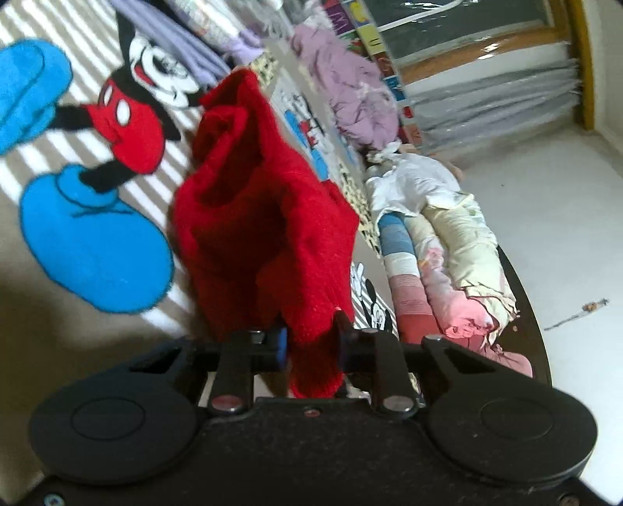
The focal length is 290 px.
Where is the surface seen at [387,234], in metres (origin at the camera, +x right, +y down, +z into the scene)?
(0.250, -0.054, 0.953)

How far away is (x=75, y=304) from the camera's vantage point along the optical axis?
0.108 meters

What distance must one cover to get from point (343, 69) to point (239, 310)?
1353mm

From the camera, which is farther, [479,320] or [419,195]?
[419,195]

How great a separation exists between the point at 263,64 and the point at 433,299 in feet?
2.458

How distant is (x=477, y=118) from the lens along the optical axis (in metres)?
1.484

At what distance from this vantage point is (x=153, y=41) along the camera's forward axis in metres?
0.217

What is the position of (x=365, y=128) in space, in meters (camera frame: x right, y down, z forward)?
(0.236, -0.559, 1.226)

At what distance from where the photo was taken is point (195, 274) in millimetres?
181

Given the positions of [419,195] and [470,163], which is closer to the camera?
[419,195]

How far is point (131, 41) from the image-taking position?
0.608ft

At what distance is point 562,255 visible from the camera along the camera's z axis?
43.85 inches

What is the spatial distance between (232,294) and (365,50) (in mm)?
1589

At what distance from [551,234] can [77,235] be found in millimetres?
1817

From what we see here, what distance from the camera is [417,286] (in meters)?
0.802

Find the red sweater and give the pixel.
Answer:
(264, 233)

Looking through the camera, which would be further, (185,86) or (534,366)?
(534,366)

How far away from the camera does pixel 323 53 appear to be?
105.3cm

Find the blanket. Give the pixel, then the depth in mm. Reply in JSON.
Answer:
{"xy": [97, 241], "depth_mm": 132}
